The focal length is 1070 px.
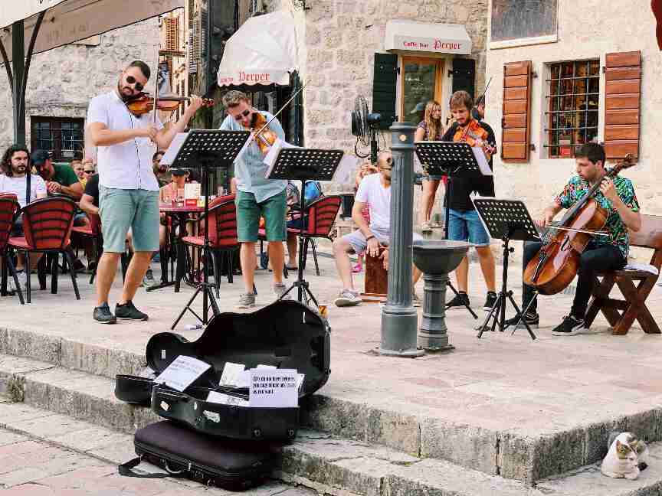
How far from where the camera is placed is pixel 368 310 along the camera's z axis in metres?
8.32

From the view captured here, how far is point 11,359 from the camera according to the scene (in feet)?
23.7

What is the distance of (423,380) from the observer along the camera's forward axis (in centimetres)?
555

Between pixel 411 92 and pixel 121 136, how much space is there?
1015 cm

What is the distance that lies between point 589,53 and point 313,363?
8.74 m

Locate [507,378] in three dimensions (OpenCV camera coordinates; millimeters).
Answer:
(920, 680, 5598)

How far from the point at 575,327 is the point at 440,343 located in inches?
53.8

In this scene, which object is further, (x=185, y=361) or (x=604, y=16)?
(x=604, y=16)

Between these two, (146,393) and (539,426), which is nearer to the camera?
(539,426)

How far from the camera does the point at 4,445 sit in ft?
18.6

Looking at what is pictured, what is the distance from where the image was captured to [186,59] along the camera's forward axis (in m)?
33.2

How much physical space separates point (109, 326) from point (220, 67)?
37.1ft

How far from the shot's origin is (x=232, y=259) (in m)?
10.8

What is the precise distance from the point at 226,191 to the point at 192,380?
9.31 meters

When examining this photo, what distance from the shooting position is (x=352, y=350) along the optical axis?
644 centimetres

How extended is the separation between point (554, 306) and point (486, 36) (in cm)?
926

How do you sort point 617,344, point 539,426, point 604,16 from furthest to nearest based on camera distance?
point 604,16 → point 617,344 → point 539,426

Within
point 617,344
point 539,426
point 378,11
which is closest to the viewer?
point 539,426

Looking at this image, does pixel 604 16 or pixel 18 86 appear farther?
pixel 604 16

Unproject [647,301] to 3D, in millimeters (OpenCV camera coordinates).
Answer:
(2697, 454, 9172)

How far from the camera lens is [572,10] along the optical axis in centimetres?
1304

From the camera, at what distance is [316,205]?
35.5ft

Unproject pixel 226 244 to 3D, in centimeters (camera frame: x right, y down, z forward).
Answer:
(-93, -3, 953)
